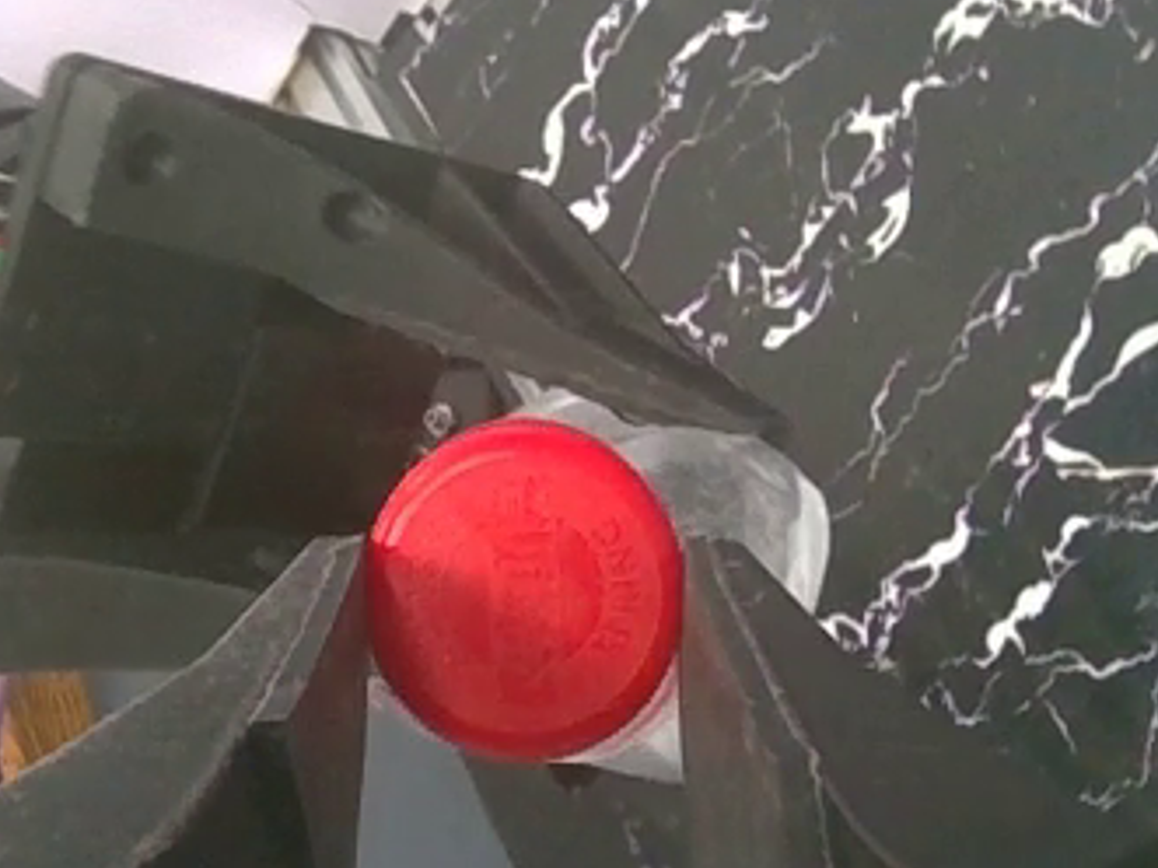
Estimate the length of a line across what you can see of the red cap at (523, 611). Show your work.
True span ≈ 3.1 cm
Opposite edges: (523, 421), (523, 757)
Span in pixels = 757 - 421 = 336 px
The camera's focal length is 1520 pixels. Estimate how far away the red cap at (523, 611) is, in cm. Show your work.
Depth = focal length × true span / span in pixels = 1520 × 3.1 / 336 = 14.0 cm
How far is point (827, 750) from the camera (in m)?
0.088
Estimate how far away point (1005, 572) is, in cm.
47.9
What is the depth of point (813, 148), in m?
0.562
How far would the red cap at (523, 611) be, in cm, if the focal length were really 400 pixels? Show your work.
Depth = focal length × true span / span in pixels = 400 × 3.1 / 336 = 3.7 cm
